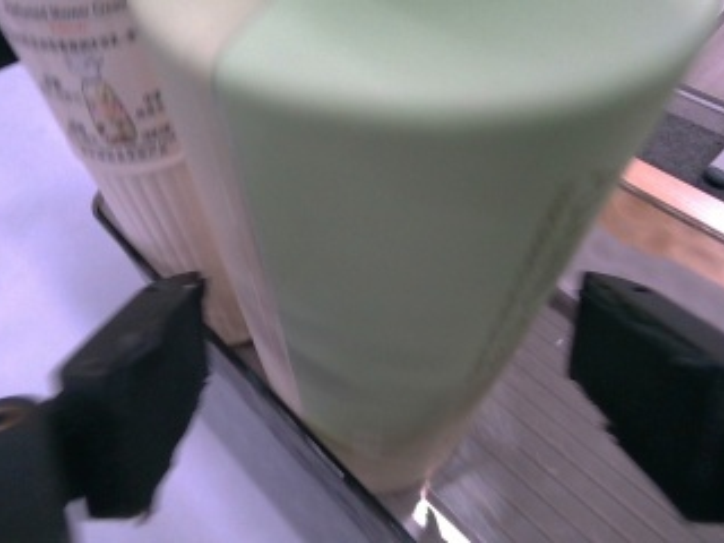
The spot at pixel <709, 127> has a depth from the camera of 128 cm.
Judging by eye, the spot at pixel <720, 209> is 31 cm from the camera.
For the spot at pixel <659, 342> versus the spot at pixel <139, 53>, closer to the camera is the spot at pixel <659, 342>.
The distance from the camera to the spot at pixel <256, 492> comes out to 20 cm.
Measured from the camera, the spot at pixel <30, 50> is 11 cm away.
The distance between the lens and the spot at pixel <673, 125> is 129 cm.
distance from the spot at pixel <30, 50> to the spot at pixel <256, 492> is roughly 17 cm
